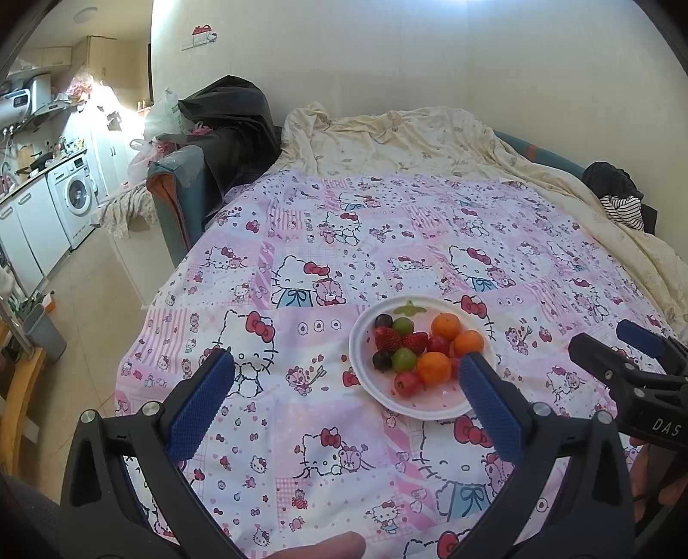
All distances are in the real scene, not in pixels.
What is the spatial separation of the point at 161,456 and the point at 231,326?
298 mm

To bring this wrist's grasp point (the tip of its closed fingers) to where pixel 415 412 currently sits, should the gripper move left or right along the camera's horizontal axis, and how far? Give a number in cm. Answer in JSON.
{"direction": "right", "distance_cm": 7.6}

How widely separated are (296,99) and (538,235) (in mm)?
1395

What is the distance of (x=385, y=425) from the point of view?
25.2cm

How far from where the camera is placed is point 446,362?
291 millimetres

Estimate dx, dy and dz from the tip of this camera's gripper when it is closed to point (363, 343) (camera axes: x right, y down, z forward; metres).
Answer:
(0.023, 0.053, 0.206)

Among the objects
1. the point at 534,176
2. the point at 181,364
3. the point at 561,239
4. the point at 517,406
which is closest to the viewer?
the point at 517,406

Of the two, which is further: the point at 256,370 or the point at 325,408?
the point at 256,370

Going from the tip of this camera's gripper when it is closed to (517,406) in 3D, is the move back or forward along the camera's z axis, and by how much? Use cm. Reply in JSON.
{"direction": "back", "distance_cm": 6.6}

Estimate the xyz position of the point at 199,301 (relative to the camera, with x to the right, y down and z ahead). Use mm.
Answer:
(-212, 37, 340)

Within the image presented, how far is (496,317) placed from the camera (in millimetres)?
366

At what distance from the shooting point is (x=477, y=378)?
0.296ft

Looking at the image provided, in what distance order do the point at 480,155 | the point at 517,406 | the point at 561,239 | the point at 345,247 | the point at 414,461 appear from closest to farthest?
the point at 517,406, the point at 414,461, the point at 345,247, the point at 561,239, the point at 480,155

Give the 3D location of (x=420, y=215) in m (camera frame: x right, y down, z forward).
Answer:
(0.183, -0.149, 0.618)

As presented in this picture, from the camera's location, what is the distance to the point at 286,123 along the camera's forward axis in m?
1.212

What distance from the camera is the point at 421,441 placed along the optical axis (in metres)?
0.241

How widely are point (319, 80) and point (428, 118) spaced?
669 mm

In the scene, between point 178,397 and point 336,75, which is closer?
point 178,397

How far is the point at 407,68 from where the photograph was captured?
123.8 cm

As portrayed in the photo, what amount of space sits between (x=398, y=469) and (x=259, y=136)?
1.221m

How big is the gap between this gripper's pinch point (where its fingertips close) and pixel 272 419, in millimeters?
175

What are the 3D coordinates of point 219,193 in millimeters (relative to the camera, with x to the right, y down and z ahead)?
(-300, -197, 558)

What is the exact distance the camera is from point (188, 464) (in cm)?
17.3

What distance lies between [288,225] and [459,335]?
0.388 metres

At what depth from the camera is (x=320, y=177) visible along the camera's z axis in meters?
0.894

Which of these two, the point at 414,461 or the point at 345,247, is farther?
the point at 345,247

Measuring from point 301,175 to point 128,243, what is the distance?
636mm
